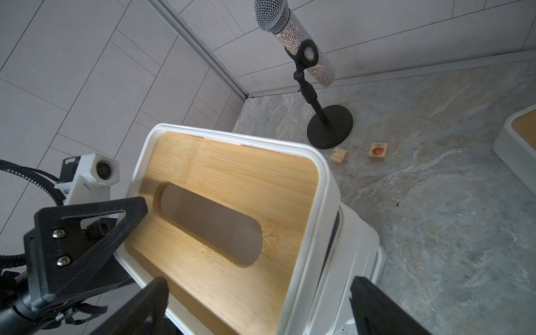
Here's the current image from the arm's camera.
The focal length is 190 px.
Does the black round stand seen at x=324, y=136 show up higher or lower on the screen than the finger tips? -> Higher.
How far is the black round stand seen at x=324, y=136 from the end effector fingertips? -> 447 mm.
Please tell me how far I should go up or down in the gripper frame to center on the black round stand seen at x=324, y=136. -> 40 mm down.
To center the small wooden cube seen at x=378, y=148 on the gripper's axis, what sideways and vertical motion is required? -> 246 mm right / 36 mm down.
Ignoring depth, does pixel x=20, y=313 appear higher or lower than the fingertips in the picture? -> Lower.
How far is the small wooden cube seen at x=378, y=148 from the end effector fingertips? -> 402 mm.
